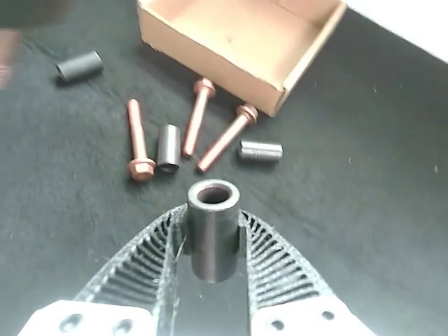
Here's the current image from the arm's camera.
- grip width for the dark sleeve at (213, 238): 2 centimetres.
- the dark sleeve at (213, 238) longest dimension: 4 centimetres.
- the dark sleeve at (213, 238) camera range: 12 centimetres.
